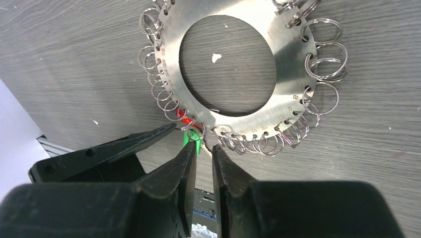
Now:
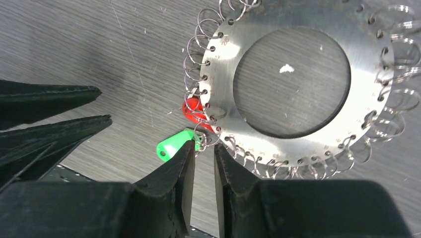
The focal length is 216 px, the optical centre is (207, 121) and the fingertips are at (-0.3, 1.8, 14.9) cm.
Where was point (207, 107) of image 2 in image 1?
[186, 112]
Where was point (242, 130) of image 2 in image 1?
[217, 119]
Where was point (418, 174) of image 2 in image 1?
out of view
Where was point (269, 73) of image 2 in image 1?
[207, 67]
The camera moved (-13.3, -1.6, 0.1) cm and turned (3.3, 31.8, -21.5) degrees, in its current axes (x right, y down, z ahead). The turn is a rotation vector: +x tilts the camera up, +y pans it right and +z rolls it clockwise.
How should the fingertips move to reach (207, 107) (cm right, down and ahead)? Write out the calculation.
In image 1: (186, 112)
Lens distortion: small
Corrected for the turn = (186, 112) rotated by (-3.3, -31.8, 21.5) degrees = (50, 89)
Shift in x = 50 - 207 = -157 px
Pixels from centre = 50 - 207 = -157 px
Depth = (focal length * move right - pixels from centre * move ahead) / shift = (216 * (-13.3) - (-157) * 0.1) / (-157) = (-2872.8 - (-15.7)) / (-157) = -2857.1 / (-157) = 18.2 cm
Right of the camera = (x - centre x) * depth / focal length = (207 - 207) * 18.2 / 216 = 0.0 cm
Down from the camera = (y - centre y) * depth / focal length = (107 - 121) * 18.2 / 216 = -1.2 cm
Offset = (right, down, depth) - fingertips = (0.0, -1.2, 18.2) - (-0.3, 1.8, 14.9) = (0.3, -3.0, 3.3) cm
Between the fingers? no
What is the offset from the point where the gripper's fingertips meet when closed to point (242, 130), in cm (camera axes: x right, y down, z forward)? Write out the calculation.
In image 1: (217, 119)
Lens distortion: small
Corrected for the turn = (217, 119) rotated by (-3.3, -31.8, 21.5) degrees = (87, 111)
Shift in x = 87 - 242 = -155 px
Pixels from centre = 87 - 207 = -120 px
Depth = (focal length * move right - pixels from centre * move ahead) / shift = (216 * (-13.3) - (-120) * 0.1) / (-155) = (-2872.8 - (-12)) / (-155) = -2860.8 / (-155) = 18.5 cm
Right of the camera = (x - centre x) * depth / focal length = (242 - 207) * 18.5 / 216 = 3.0 cm
Down from the camera = (y - centre y) * depth / focal length = (130 - 121) * 18.5 / 216 = 0.8 cm
Offset = (right, down, depth) - fingertips = (3.0, 0.8, 18.5) - (-0.3, 1.8, 14.9) = (3.3, -1.0, 3.6) cm
Between the fingers? no
